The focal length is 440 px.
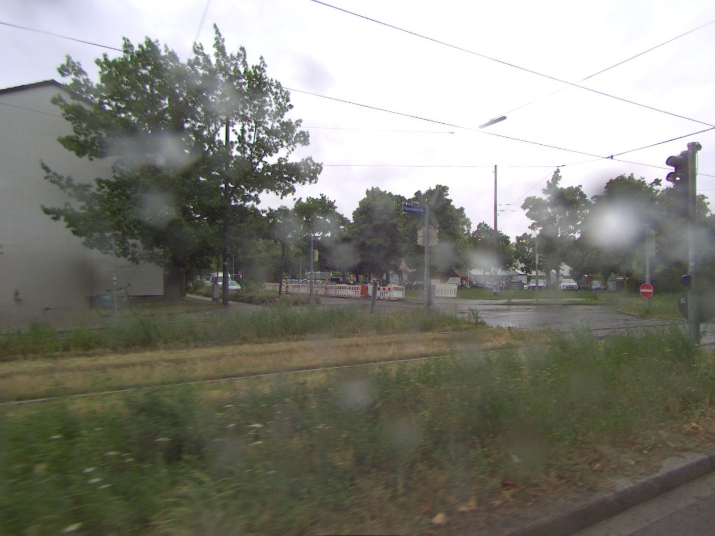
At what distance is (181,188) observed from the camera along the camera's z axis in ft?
59.4

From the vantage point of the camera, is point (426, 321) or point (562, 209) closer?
point (426, 321)

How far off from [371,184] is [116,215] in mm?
38080

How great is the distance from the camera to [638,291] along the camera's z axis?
19.0 metres

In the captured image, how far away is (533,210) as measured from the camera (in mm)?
35674

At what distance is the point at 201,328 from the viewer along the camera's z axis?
10150mm

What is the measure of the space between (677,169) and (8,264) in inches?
923

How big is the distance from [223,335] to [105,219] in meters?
10.3

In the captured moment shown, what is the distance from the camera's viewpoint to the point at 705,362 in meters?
5.64

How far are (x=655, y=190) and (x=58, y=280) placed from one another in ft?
149

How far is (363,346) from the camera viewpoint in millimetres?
8753

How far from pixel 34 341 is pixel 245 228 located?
11815mm

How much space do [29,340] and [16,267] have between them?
531 inches

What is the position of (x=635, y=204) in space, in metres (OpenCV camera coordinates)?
(22.76, -4.98, 35.79)

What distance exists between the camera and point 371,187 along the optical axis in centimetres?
5338

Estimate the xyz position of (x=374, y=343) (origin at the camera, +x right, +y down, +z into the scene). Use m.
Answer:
(0.36, 1.49, 9.05)

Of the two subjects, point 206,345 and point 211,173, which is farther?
point 211,173

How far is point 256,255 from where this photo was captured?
76.4m

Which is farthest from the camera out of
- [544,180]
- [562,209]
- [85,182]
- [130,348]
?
[544,180]

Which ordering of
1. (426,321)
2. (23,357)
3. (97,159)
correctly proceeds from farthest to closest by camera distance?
(97,159) → (426,321) → (23,357)

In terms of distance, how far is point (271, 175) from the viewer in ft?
89.2

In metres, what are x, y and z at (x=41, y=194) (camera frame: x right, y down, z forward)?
(-17.23, -3.84, 24.24)
